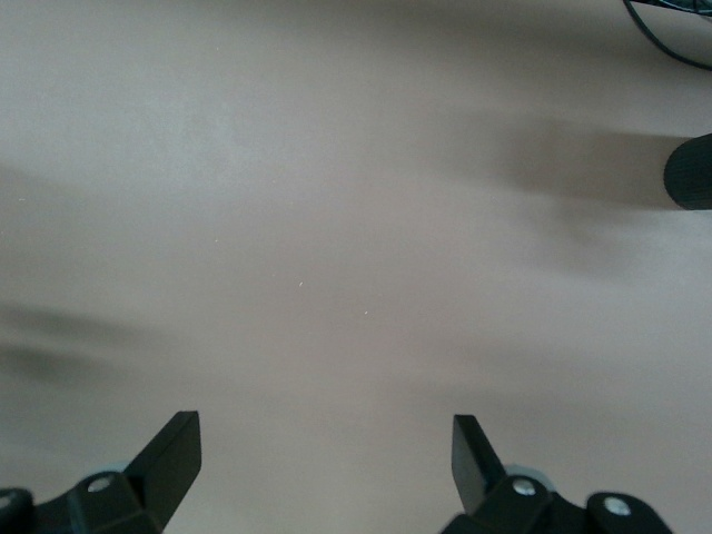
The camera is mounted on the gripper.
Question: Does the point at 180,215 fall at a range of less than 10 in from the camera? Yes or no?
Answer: no

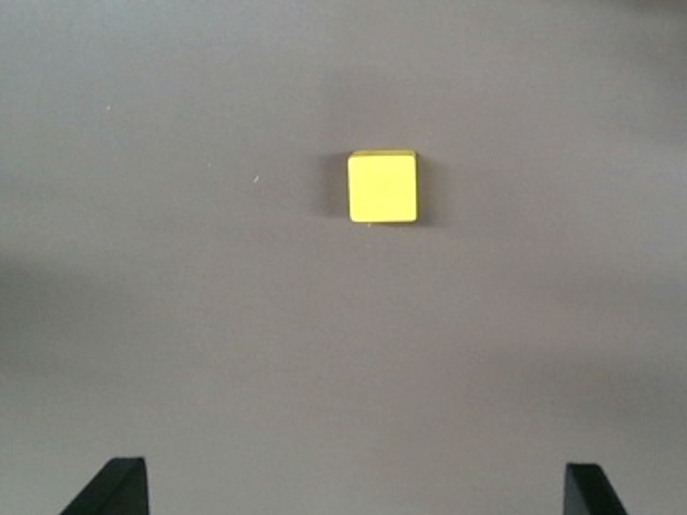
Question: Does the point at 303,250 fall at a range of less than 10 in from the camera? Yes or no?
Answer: no

